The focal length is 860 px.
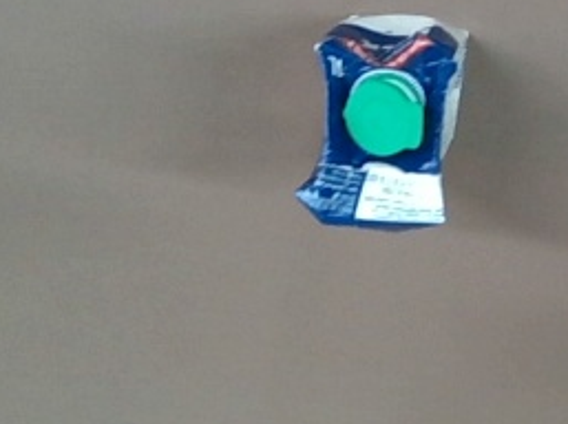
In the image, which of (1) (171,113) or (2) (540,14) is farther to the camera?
(1) (171,113)

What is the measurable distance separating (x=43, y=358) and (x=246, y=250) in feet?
0.536

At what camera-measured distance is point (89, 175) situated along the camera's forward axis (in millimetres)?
588

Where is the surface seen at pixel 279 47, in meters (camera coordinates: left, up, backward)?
(0.002, 0.103, -0.539)

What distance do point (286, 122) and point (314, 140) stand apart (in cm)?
2.1

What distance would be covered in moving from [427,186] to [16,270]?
357mm

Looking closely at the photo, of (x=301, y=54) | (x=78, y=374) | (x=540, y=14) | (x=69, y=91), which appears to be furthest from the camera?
(x=78, y=374)

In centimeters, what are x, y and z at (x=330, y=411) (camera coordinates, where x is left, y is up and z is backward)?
(-3.4, -13.6, -60.1)

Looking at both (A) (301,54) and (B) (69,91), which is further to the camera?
(B) (69,91)

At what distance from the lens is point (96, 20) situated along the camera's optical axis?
55.8 centimetres

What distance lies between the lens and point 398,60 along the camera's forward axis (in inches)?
14.06

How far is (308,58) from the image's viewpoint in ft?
1.761

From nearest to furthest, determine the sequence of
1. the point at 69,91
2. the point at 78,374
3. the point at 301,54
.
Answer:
the point at 301,54, the point at 69,91, the point at 78,374

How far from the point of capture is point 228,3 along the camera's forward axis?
1.763ft

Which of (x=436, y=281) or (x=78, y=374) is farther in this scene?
(x=78, y=374)

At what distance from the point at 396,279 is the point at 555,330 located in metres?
0.111

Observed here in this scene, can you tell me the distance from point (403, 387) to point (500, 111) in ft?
0.655

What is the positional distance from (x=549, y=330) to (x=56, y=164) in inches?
13.35

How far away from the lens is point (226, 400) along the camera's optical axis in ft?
2.013

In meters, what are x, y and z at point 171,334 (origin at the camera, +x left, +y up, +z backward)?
(0.072, -0.081, -0.608)

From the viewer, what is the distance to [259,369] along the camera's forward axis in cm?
60.2

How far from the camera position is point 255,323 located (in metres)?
0.593

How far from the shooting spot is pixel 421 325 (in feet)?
1.871
